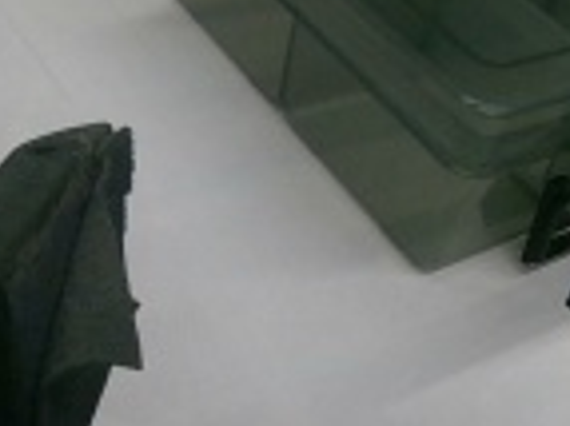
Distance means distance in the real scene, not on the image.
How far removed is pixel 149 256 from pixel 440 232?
6.3cm

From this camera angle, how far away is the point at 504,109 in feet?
0.548

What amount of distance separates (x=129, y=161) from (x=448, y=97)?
0.074 meters

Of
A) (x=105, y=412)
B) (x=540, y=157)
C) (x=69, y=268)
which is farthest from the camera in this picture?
(x=540, y=157)

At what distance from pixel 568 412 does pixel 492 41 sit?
0.080 metres

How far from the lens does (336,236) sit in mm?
202

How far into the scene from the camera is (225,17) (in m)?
0.241

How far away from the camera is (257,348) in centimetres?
17.5

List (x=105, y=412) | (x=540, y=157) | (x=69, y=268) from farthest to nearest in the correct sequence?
(x=540, y=157) > (x=105, y=412) > (x=69, y=268)

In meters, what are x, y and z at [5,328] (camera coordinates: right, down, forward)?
(-0.024, 0.010, 0.075)

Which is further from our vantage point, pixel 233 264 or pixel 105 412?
pixel 233 264

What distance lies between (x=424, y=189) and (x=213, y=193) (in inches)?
2.01

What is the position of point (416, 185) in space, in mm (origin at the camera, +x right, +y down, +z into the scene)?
(29, -6, 188)

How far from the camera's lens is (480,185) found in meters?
0.176

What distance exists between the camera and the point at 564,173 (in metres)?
0.188

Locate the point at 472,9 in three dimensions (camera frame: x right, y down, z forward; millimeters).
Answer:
(42, -46, 196)

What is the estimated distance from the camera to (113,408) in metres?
0.160

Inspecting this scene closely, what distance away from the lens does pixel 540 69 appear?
17.9 centimetres

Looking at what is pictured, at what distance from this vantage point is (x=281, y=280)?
19.0 cm

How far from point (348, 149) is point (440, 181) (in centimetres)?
3.3

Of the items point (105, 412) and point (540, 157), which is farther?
point (540, 157)

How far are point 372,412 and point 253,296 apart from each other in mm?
36
